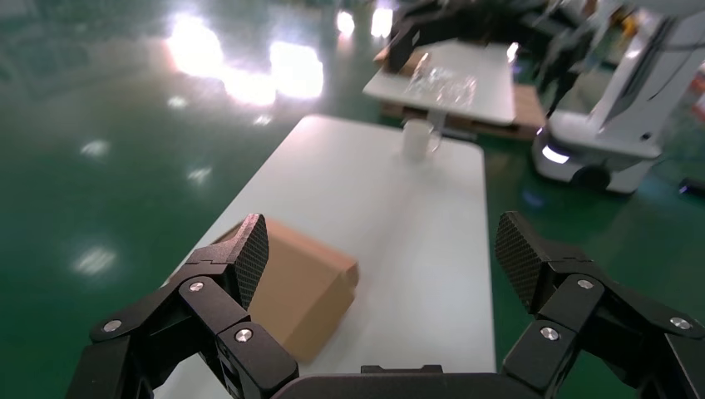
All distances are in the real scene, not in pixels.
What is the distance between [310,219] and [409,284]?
10.65 inches

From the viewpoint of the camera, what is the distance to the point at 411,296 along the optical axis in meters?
0.671

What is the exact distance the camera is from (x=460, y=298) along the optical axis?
2.202ft

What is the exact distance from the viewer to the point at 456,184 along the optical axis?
0.961 metres

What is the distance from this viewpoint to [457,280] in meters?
0.704

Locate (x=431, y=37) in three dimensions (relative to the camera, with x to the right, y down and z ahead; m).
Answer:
(0.063, -0.135, 0.293)

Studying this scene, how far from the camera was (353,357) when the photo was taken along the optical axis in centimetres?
57.3

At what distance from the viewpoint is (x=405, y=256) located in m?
0.748

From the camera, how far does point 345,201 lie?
2.885ft

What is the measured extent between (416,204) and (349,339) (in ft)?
1.300

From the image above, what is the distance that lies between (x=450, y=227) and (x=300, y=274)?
384 millimetres

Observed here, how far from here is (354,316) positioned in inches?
24.89

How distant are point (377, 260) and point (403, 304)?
114mm

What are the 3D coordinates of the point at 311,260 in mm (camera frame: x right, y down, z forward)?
(-73, 99, 631)

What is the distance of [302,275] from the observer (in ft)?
1.984

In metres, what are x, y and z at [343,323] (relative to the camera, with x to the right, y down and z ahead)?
(-0.017, 0.205, 0.619)
